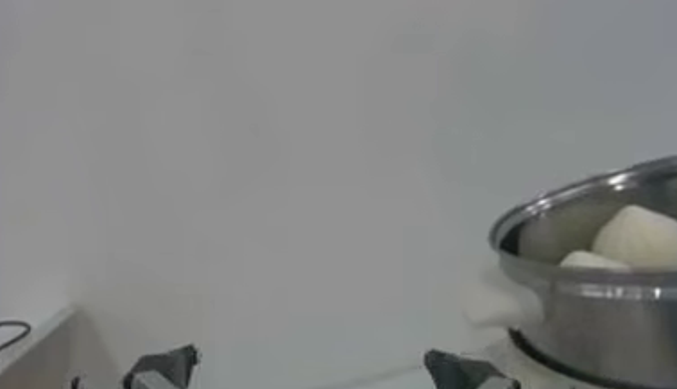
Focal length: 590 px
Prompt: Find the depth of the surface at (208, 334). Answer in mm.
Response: 757

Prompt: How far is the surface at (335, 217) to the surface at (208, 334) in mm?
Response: 227

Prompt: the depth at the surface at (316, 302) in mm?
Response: 754

